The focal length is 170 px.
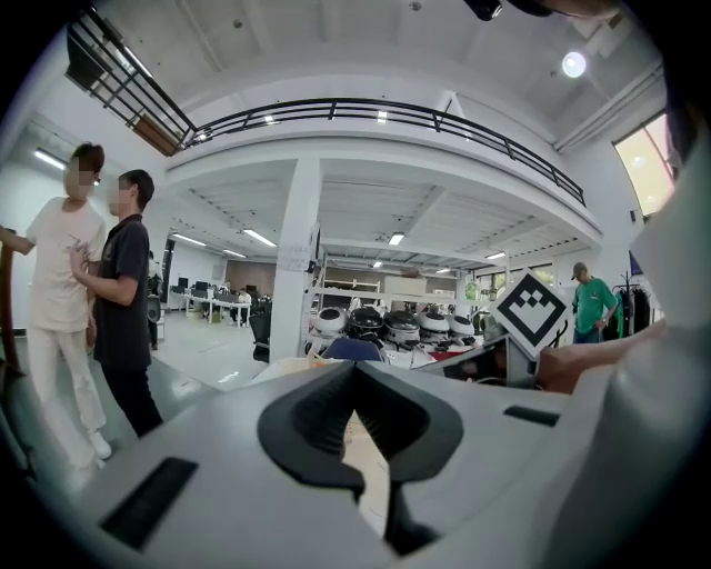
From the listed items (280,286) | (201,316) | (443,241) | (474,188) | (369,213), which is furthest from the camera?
(201,316)

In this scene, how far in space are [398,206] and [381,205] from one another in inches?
10.68

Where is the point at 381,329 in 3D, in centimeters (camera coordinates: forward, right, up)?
(145.5, 24.6, -42.3)

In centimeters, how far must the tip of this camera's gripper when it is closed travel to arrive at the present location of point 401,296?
130.4

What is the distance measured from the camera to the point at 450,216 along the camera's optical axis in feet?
8.463

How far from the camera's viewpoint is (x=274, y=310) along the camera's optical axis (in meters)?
1.272

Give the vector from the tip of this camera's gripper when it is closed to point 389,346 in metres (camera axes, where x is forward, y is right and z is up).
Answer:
(1.223, 0.287, -0.481)

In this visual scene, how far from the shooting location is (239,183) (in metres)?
1.999

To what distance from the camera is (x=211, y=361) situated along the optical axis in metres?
2.192

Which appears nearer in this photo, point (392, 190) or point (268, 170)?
point (268, 170)

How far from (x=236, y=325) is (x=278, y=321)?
4840 mm

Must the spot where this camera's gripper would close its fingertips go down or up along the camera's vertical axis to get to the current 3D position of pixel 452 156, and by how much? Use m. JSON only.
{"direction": "up", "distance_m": 1.356}

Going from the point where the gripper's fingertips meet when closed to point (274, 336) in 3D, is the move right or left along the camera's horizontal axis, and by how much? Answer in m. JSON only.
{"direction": "left", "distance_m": 0.654}

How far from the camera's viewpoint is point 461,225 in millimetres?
2819

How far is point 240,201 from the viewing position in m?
2.502

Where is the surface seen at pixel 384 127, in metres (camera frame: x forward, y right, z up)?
(1.252, 0.295, 1.482)

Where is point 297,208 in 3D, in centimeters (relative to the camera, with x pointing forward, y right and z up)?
(131.9, -48.2, 62.8)

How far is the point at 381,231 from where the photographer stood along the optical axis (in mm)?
3658

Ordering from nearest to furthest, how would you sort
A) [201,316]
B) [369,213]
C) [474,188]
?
[474,188] → [369,213] → [201,316]

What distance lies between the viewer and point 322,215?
315.0cm

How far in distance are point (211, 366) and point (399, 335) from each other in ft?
9.634

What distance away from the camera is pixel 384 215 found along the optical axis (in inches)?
114.63

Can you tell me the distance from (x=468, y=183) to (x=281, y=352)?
2428mm

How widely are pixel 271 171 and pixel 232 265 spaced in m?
4.604

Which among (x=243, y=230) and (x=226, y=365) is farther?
(x=243, y=230)

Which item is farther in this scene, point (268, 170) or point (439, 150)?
point (268, 170)

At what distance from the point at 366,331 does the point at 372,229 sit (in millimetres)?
2749
